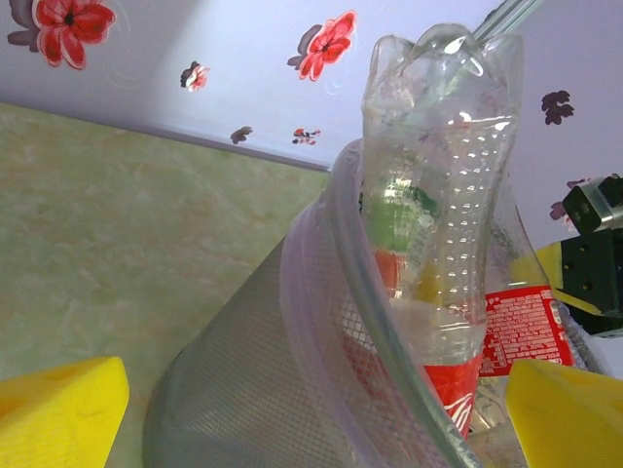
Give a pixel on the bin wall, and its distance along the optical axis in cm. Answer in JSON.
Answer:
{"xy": [243, 389], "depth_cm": 21.0}

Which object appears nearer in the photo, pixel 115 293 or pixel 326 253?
pixel 326 253

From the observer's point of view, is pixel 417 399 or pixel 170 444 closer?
pixel 417 399

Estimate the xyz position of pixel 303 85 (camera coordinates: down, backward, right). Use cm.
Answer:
(-24.2, -62.4, -1.4)

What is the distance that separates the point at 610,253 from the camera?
0.26m

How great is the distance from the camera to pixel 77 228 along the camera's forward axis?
15.27 inches

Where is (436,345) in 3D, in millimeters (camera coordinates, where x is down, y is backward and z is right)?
(45, -152, 50)

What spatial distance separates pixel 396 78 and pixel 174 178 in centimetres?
44.1

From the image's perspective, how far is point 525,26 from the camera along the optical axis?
2.201ft

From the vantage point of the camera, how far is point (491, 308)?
22.2 cm

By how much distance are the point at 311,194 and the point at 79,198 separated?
41.7cm

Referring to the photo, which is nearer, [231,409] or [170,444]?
[231,409]

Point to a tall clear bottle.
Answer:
(438, 196)

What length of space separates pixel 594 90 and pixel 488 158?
0.64 meters

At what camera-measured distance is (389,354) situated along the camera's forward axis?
0.458ft

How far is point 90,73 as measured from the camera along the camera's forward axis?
0.45 meters

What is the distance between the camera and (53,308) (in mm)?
330

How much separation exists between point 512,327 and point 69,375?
0.22m

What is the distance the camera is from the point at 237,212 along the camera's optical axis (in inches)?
22.28
